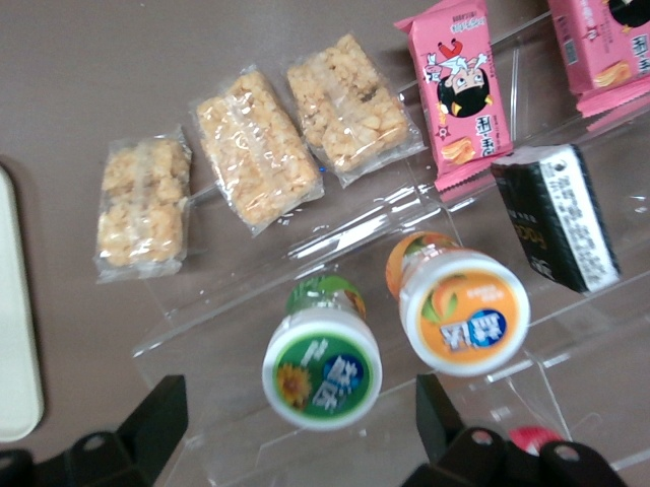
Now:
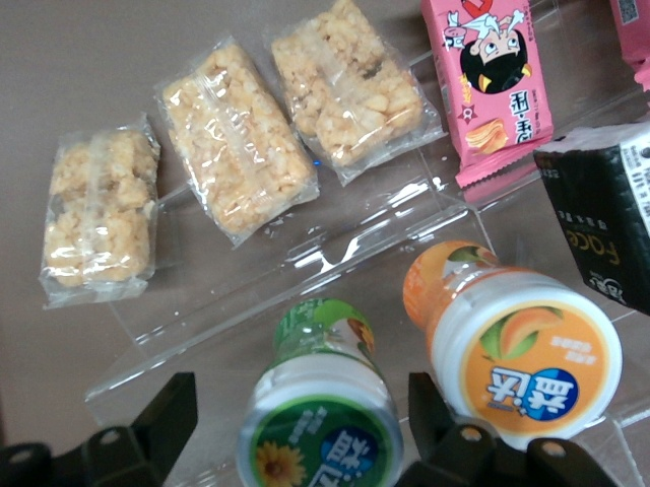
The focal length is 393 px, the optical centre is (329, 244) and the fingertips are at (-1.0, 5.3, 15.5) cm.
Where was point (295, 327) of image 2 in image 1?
[303, 295]
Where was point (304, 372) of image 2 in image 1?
[311, 316]
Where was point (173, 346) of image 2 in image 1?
[200, 315]
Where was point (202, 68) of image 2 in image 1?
[230, 90]
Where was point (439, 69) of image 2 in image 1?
[422, 96]
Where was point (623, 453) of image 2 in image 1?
[544, 386]
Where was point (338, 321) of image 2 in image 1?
[337, 290]
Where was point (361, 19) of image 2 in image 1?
[360, 54]
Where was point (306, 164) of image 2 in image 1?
[313, 170]
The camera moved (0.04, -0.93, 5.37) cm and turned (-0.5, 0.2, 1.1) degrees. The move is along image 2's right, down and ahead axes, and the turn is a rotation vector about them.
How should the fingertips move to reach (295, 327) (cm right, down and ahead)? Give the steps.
Same point in image 1: (303, 295)
Lens distortion: small
With the camera's turn undone = (303, 295) rotated by (0.5, -0.2, -1.1) degrees = (303, 292)
Parallax in y = 292 - 327 = -35 px
Pixels from centre = 292 - 244 = 48 px
Depth = (focal length * move down - pixels from centre * move ahead) / parallax = (393 * (-0.93) - 48 * 5.37) / (-35) = (-365.49 - 257.76) / (-35) = -623.25 / (-35) = 17.8 cm
Right of the camera = (x - centre x) * depth / focal length = (295 - 329) * 17.8 / 393 = -1.5 cm
Down from the camera = (y - centre y) * depth / focal length = (327 - 244) * 17.8 / 393 = 3.8 cm
Offset = (right, down, depth) - fingertips = (-1.5, 3.8, 17.8) - (-1.0, 5.3, 15.5) = (-0.5, -1.5, 2.3) cm
Is that point where the fingertips would close? no
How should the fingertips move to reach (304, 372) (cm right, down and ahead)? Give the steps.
Same point in image 1: (311, 316)
Lens distortion: small
With the camera's turn undone = (311, 316) rotated by (0.5, -0.2, -1.1) degrees = (311, 313)
Parallax in y = 313 - 372 = -59 px
Pixels from centre = 313 - 244 = 69 px
Depth = (focal length * move down - pixels from centre * move ahead) / parallax = (393 * (-0.93) - 69 * 5.37) / (-59) = (-365.49 - 370.53) / (-59) = -736.02 / (-59) = 12.5 cm
Right of the camera = (x - centre x) * depth / focal length = (304 - 329) * 12.5 / 393 = -0.8 cm
Down from the camera = (y - centre y) * depth / focal length = (372 - 244) * 12.5 / 393 = 4.1 cm
Offset = (right, down, depth) - fingertips = (-0.8, 4.1, 12.5) - (-1.0, 5.3, 15.5) = (0.2, -1.2, -3.0) cm
Is that point where the fingertips would close? maybe
